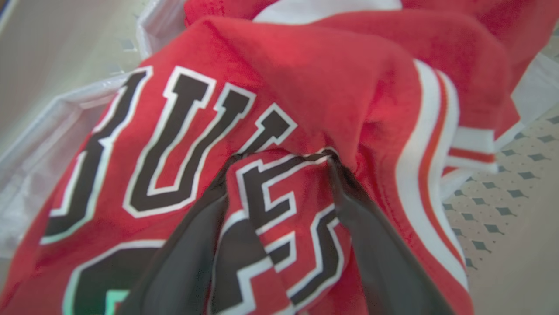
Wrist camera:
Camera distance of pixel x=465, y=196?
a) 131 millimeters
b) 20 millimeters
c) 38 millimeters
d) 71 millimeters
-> a) 131 millimeters
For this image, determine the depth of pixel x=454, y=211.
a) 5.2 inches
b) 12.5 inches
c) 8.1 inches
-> a) 5.2 inches
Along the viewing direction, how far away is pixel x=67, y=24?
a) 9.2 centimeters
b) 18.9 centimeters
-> b) 18.9 centimeters
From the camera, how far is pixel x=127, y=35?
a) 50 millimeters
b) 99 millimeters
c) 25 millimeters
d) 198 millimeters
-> d) 198 millimeters
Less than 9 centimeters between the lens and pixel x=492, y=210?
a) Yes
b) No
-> b) No
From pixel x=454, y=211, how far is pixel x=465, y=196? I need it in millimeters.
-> 12 millimeters.
